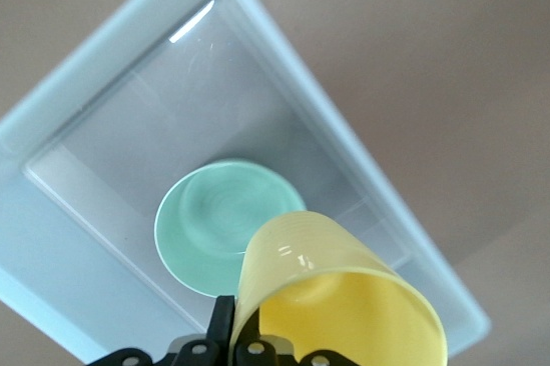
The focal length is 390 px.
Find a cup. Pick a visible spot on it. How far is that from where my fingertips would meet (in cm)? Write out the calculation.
Where the fingertips would meet: pixel (237, 318), depth: about 16.4 cm
Cup: pixel (210, 213), depth: about 35.3 cm
Forward = object depth - fingertip depth = 35.3 - 16.4 = 18.9 cm
Right of the fingertips: about -3.6 cm
Down from the fingertips: about -2.5 cm
Distance = sqrt(forward^2 + right^2 + down^2) = sqrt(18.9^2 + (-3.6)^2 + (-2.5)^2) = 19.4 cm
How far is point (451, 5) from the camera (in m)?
0.30
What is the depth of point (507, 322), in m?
0.42
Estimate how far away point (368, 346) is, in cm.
18.0
